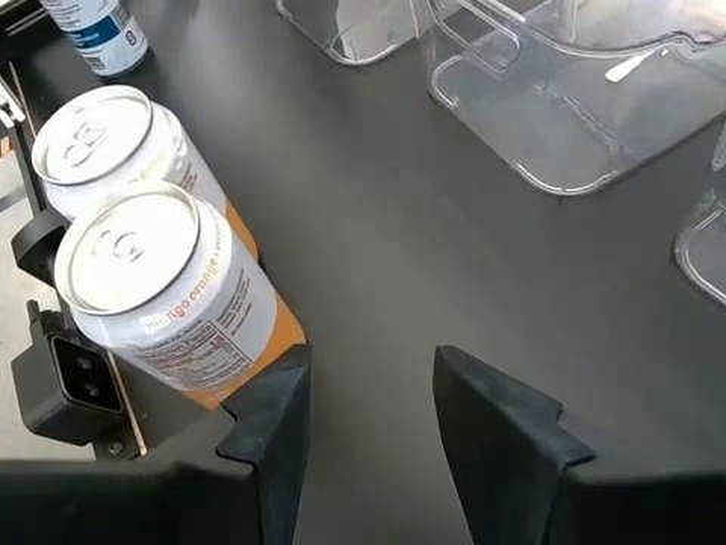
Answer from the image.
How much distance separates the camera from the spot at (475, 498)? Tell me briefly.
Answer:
84 mm or so.
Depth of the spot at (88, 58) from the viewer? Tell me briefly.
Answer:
413 mm.
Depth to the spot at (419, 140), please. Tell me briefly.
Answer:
Around 330 mm.
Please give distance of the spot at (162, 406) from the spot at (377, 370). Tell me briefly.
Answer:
Just about 123 mm.
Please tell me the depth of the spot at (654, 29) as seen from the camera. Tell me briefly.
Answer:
It's about 338 mm away.
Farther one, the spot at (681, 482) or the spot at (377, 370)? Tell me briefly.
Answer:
That's the spot at (377, 370).
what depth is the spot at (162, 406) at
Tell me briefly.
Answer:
It's 268 mm away.
